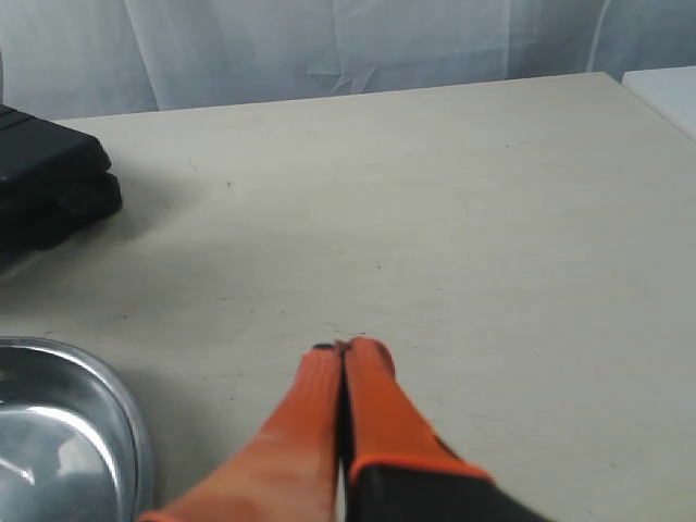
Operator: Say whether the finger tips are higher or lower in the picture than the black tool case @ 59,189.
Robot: lower
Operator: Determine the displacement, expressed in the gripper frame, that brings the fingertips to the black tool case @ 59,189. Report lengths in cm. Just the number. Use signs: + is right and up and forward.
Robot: [-22.6, -4.2, 32.1]
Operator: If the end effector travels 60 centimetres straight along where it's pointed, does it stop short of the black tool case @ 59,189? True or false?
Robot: false
